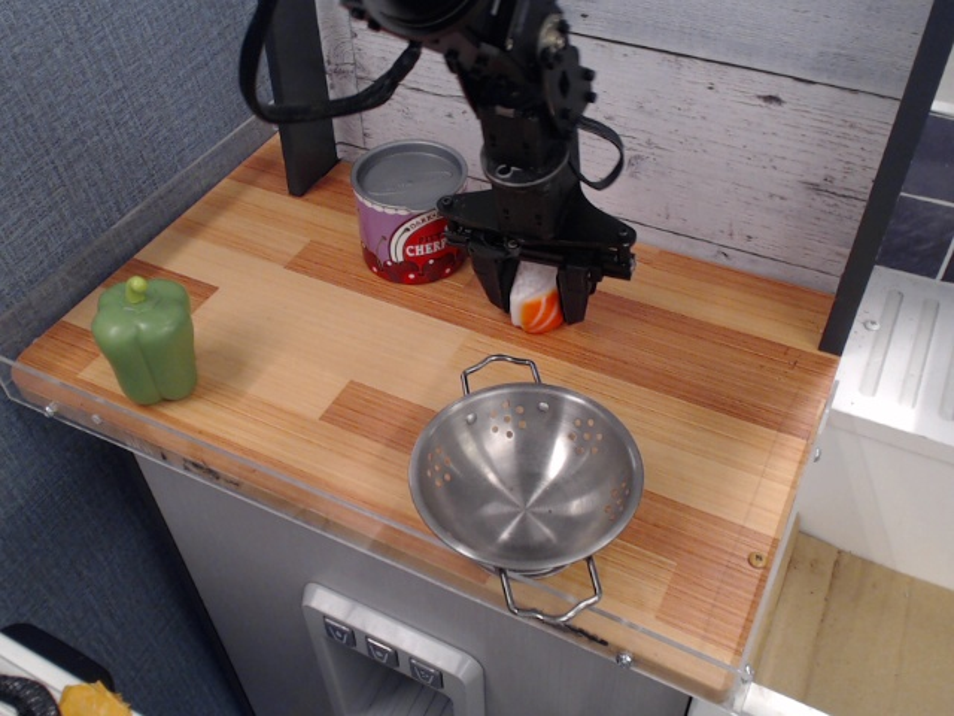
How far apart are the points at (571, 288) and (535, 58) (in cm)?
14.1
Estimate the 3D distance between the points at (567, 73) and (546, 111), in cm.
1.9
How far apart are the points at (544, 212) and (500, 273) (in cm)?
6.5
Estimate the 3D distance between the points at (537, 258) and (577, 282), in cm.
2.6
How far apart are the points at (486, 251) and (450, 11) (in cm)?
19.1
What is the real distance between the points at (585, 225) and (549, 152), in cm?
5.2
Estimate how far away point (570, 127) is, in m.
0.391
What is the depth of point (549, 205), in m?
0.419
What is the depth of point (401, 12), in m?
0.282
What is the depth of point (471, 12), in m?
0.281
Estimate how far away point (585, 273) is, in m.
0.445
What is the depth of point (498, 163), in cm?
40.7
